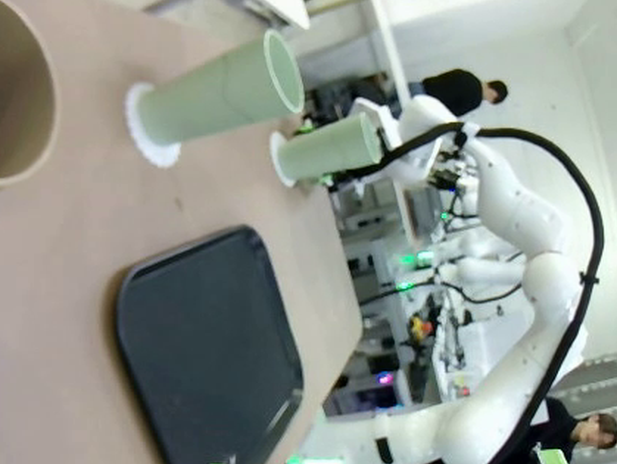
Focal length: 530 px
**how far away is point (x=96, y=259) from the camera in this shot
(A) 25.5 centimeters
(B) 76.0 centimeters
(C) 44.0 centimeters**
C

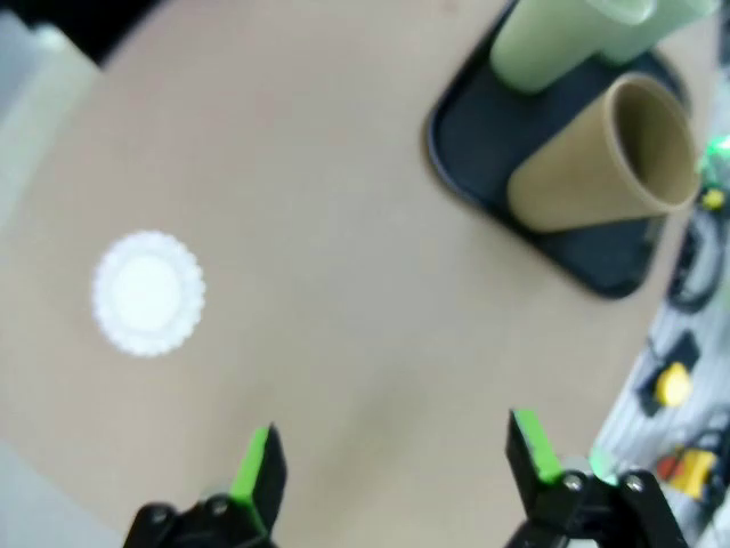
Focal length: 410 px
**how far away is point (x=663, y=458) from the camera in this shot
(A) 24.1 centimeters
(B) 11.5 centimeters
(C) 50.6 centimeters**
C

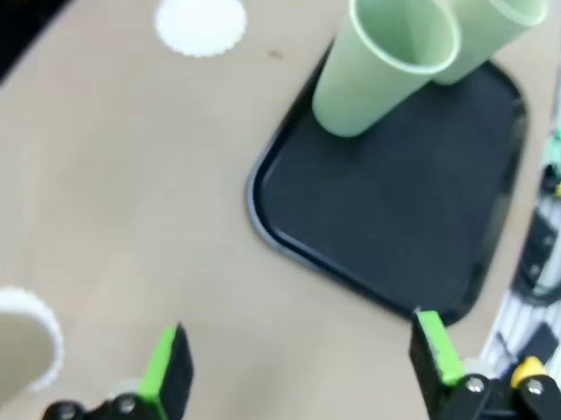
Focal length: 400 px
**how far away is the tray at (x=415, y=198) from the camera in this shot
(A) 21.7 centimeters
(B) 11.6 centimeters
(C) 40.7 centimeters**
C

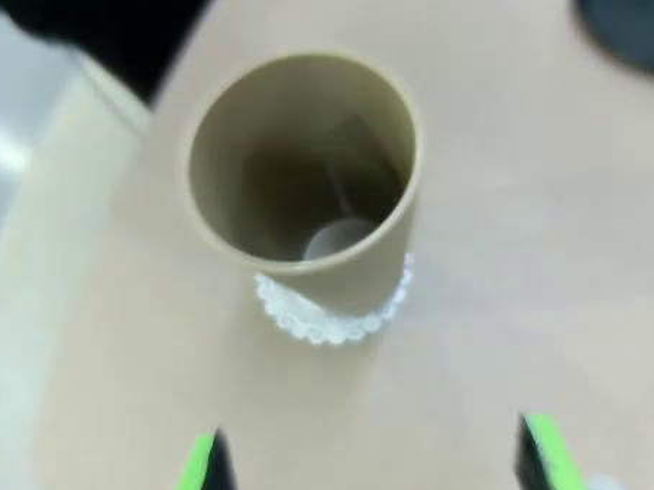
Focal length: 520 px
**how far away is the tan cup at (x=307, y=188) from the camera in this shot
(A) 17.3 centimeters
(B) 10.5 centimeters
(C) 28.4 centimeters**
C

